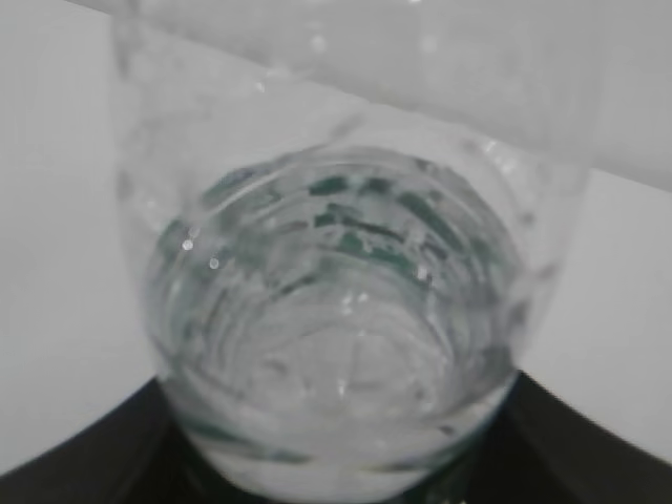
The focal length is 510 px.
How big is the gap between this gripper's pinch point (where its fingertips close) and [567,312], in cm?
16.5

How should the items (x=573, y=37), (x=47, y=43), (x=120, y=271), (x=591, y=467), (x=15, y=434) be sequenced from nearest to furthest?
1. (x=591, y=467)
2. (x=15, y=434)
3. (x=120, y=271)
4. (x=573, y=37)
5. (x=47, y=43)

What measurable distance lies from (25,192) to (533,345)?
10.87 inches

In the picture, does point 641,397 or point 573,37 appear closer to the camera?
point 641,397

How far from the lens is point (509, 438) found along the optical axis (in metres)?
0.081

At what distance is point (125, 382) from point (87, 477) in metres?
0.144

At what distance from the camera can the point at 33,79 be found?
1.348ft

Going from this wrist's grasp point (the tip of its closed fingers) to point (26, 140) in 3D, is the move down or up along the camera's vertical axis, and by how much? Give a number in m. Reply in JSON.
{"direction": "up", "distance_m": 0.085}

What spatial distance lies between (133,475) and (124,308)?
0.176 meters

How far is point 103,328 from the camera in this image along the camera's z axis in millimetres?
216

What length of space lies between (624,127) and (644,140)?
0.015 m

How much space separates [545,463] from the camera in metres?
0.068

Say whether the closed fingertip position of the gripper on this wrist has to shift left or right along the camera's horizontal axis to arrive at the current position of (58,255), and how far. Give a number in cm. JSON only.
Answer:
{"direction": "left", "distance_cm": 13.3}

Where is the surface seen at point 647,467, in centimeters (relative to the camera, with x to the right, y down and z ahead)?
(3.9, 3.0, 6.6)

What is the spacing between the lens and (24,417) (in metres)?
0.181

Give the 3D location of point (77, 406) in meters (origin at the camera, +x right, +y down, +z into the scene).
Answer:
(-0.094, 0.062, 0.186)

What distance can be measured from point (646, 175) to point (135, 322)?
1.108ft

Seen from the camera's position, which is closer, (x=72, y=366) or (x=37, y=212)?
(x=72, y=366)

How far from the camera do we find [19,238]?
25.8 cm

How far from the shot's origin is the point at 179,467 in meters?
0.079

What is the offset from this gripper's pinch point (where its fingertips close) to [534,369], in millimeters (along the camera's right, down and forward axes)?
(83, 31, 95)

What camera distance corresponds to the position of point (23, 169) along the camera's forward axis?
0.307 meters

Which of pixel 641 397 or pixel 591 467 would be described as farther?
pixel 641 397

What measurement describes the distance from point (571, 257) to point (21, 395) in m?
0.261

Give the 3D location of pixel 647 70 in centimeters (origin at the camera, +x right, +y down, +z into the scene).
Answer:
(19.3, -10.1, 32.4)

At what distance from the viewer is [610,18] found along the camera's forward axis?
318 millimetres

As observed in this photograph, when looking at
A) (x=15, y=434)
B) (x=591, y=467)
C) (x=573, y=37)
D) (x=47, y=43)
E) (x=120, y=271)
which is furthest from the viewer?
(x=47, y=43)
